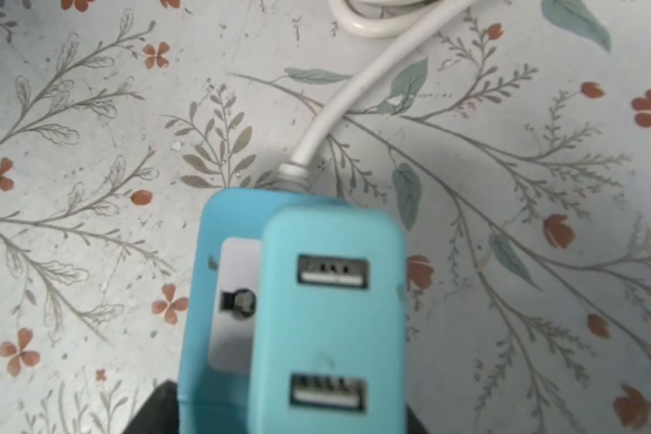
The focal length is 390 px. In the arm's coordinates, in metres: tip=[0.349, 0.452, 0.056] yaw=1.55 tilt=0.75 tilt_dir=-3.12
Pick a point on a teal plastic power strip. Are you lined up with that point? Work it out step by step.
Teal plastic power strip: at (195, 325)
Where the gripper would land if it went straight down: (271, 404)
Error right in the picture ≈ -0.021 m
Error up in the picture ≈ 0.017 m
Picture right, in the arm's axes = (cos(yaw), sin(yaw)) = (cos(1.55), sin(1.55)) = (0.021, 1.000)
Picture up, in the arm's axes = (-sin(yaw), cos(yaw)) = (-1.000, 0.021)
Move = error right × picture right + error up × picture up = -0.021 × (0.021, 1.000) + 0.017 × (-1.000, 0.021) = (-0.017, -0.021) m
Goal = tip + move = (0.349, 0.452) + (-0.017, -0.021) = (0.332, 0.431) m
Distance to move = √((-0.017)² + (-0.021)²) = 0.027 m
Lined up (within 0.02 m)? 0.027 ≥ 0.02, so no
